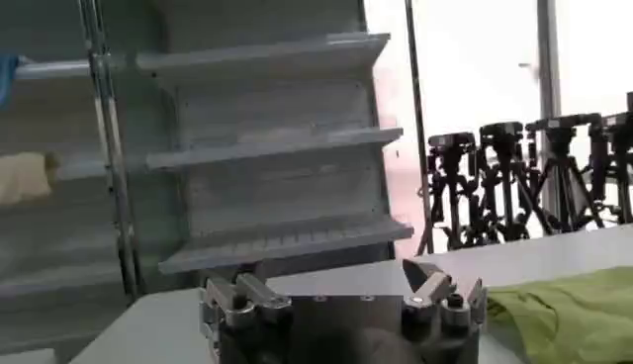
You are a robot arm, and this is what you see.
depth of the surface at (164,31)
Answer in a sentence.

The estimated depth of the surface at (164,31) from the camera is 56.2 inches.

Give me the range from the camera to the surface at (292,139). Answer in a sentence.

In this image, the depth of the surface at (292,139) is roughly 44.4 inches.

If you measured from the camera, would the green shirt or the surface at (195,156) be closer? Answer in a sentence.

Looking at the green shirt and the surface at (195,156), the camera sits closer to the green shirt.

